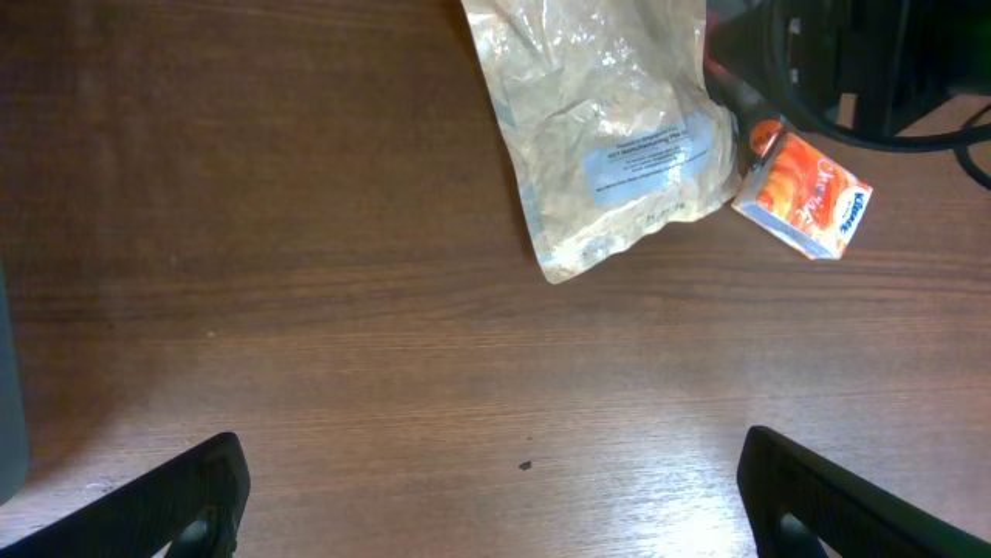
To push the pale pouch toward the small orange packet near (802, 199), which side of the pale pouch does my hand go on, right or left, from the camera's view?
Answer:
left
If something is placed just right of the small orange packet near (802, 199) in the picture, is it on the side of the small orange packet near (802, 199) that faces the pale pouch?
Answer:
no
